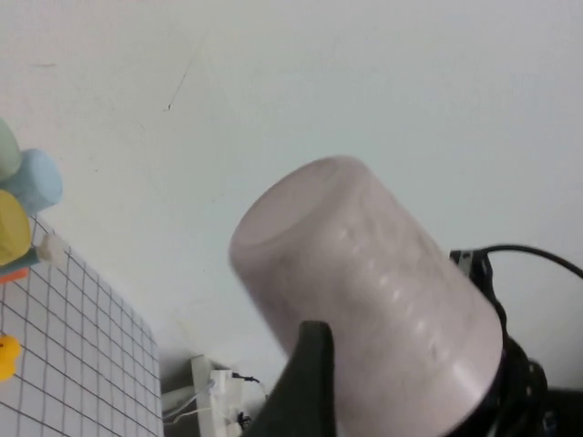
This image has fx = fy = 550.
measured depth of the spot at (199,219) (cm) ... 66.3
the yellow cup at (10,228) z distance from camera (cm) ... 34.3
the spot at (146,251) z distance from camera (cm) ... 68.3
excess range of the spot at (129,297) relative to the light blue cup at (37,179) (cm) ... 32.4
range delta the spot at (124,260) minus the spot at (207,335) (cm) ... -14.1
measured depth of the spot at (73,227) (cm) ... 63.0
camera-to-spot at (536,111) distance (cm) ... 63.6
